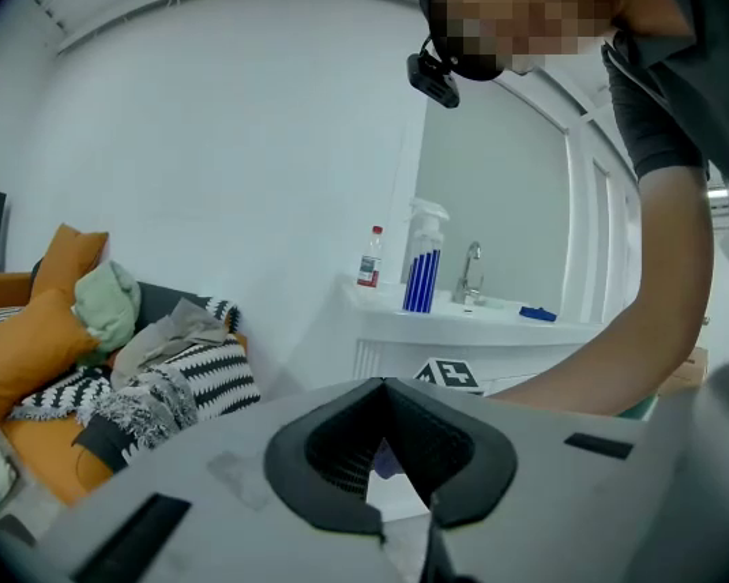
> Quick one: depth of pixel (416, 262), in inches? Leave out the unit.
15.3
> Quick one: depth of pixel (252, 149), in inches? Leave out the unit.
26.6
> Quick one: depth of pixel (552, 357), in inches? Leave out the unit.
17.6
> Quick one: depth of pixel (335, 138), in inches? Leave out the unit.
28.3
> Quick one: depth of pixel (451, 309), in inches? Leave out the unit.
27.3
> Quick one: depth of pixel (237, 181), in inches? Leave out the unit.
27.0
